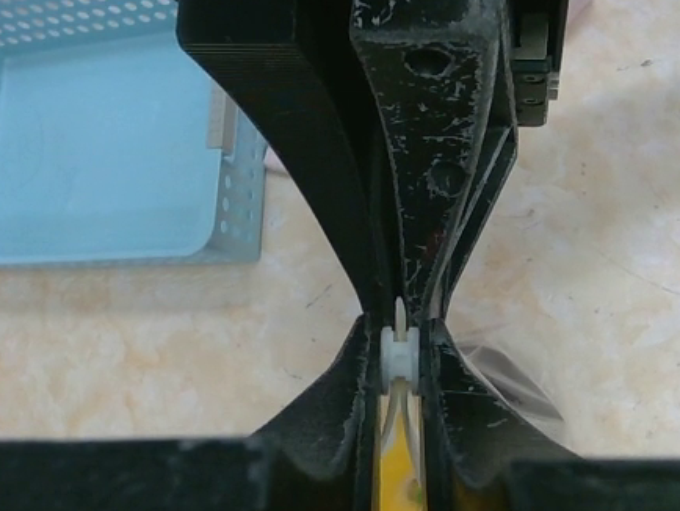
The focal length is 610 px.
In camera coordinates, the white zipper @ (397, 345) has a depth of 13.5 cm.
Pixel (419, 339) lies at roughly 13.2 cm from the camera.
The camera sees pixel (428, 348) at a depth of 12.1 cm.
